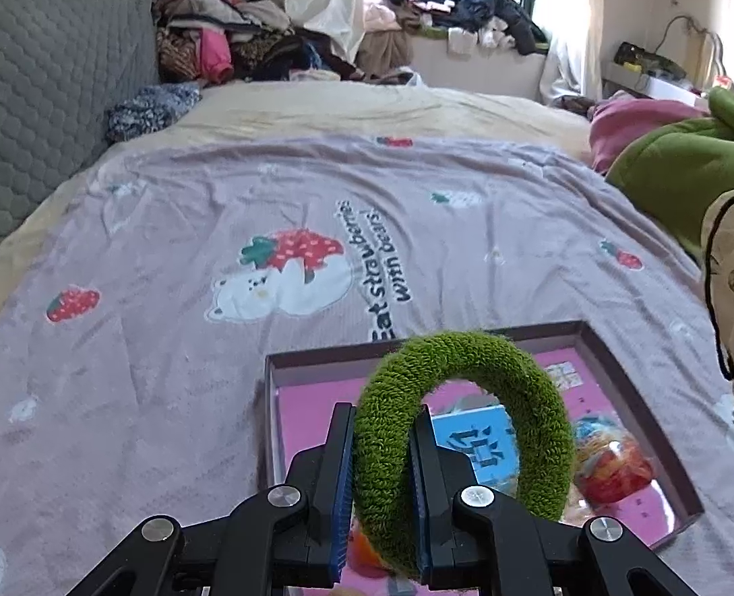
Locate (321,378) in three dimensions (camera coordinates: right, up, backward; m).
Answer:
(-0.037, -0.066, -0.333)

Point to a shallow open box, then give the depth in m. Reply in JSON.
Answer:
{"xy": [588, 401], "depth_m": 0.326}

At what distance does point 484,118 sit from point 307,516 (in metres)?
1.203

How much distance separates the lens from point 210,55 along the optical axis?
4.281 ft

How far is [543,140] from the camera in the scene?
983mm

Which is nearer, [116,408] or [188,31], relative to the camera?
[116,408]

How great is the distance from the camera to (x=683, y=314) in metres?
0.425

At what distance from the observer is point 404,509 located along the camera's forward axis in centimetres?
9.2

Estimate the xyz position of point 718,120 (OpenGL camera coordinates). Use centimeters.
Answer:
(67.8, 35.4, -53.6)

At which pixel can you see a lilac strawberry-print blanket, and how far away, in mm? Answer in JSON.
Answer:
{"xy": [156, 251], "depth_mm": 458}

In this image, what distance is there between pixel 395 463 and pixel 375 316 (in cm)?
30.8

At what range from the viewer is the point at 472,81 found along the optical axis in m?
2.449

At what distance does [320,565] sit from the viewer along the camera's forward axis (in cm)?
6.1

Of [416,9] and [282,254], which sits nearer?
[282,254]

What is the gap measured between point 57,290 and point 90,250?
0.273 feet

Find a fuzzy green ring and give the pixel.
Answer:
[463, 440]

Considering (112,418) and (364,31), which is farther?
(364,31)

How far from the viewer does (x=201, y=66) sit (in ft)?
4.260

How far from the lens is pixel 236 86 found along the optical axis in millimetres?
1300

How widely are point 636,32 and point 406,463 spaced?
11.540 ft
